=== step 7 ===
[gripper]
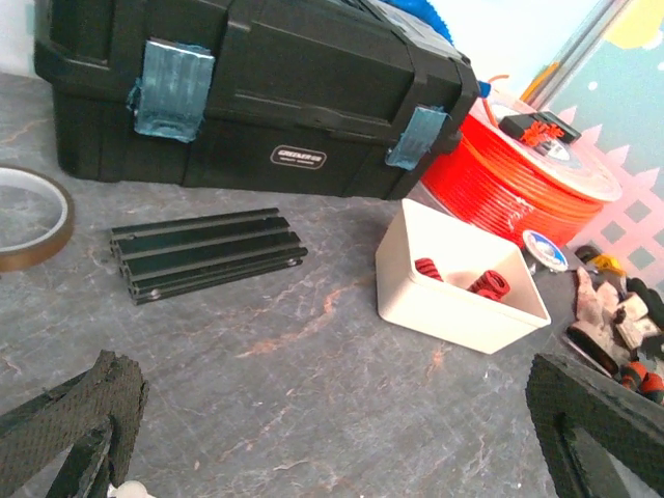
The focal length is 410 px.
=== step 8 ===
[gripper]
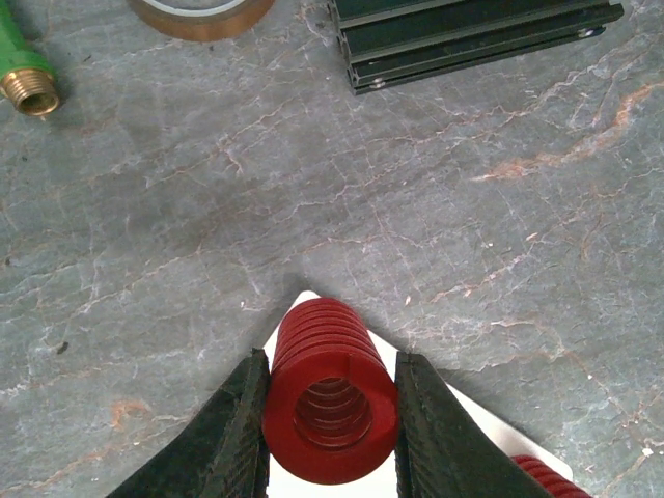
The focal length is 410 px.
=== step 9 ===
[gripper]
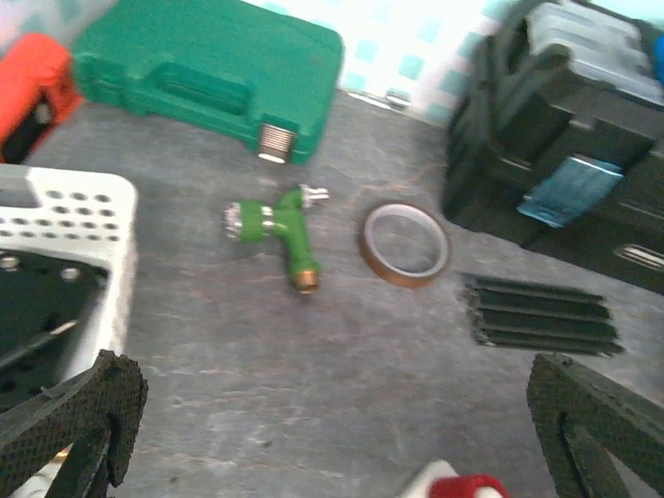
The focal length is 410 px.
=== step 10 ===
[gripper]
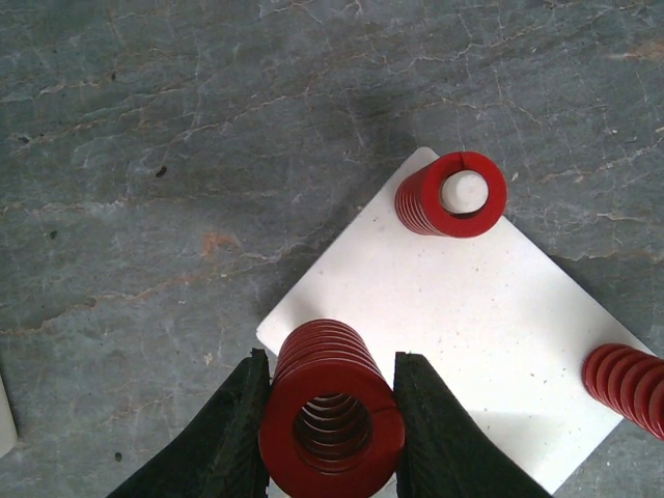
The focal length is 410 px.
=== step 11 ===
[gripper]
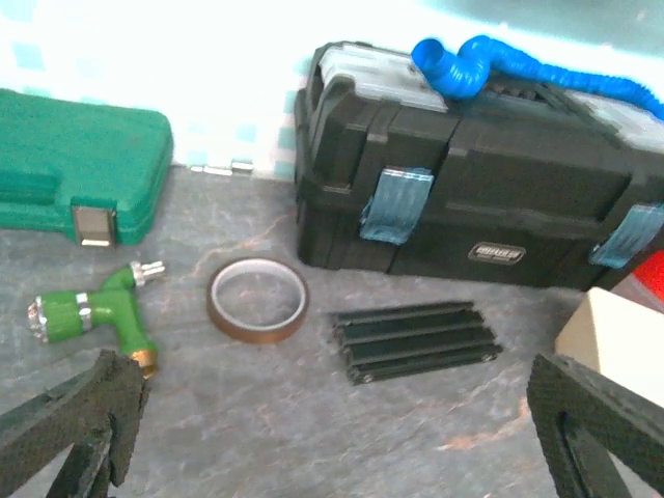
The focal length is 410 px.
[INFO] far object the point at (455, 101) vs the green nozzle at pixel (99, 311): the point at (455, 101)
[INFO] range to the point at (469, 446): 32.7 cm
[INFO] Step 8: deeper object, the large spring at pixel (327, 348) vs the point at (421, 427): the large spring at pixel (327, 348)
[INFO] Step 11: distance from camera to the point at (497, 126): 34.6 cm
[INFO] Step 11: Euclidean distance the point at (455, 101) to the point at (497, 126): 4.3 cm
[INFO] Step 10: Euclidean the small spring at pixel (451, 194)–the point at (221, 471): 10.4 cm
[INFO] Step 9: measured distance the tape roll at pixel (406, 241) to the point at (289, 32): 27.0 cm
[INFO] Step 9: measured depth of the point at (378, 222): 41.9 cm
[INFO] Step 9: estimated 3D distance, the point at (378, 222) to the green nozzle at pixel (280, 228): 11.0 cm
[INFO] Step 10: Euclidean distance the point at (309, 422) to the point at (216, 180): 14.4 cm
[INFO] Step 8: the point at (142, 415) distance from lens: 20.3 cm
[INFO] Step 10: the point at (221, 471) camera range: 5.8 cm
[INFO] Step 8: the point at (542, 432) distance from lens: 21.9 cm
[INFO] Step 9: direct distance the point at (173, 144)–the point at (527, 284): 37.5 cm
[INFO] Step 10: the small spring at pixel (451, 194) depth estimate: 13.2 cm
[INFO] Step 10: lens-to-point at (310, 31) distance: 19.9 cm
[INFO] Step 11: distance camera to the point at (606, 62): 52.2 cm
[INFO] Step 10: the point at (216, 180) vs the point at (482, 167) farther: the point at (216, 180)
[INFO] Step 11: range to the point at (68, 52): 43.6 cm
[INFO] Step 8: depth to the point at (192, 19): 20.7 cm
